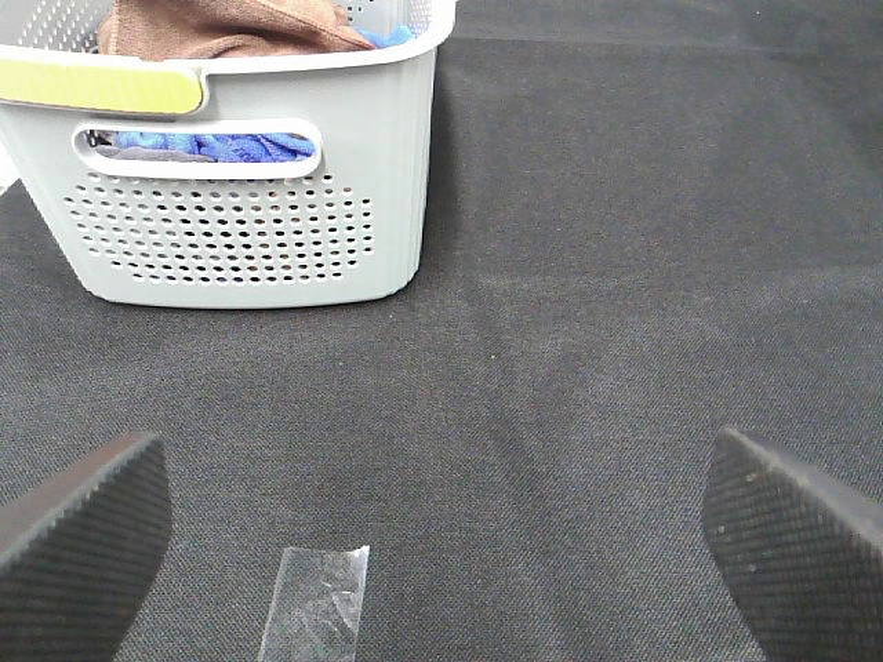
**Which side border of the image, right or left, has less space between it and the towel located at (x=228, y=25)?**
left

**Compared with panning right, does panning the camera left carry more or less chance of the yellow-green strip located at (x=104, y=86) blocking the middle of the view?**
more

